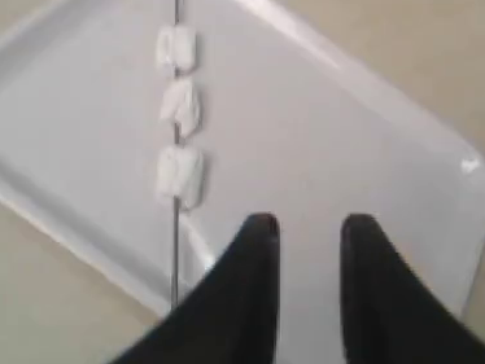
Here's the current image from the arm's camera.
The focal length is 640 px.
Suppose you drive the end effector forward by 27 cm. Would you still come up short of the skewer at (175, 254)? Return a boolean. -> False
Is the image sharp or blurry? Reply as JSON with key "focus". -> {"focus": "blurry"}
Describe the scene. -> A pale, shallow tray with raised edges sits on a beige surface. A thin dark rod holding three white, soft-looking chunks lies across the tray. Two dark gripper fingers reach in from the bottom of the view.
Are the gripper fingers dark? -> Yes, they're dark.
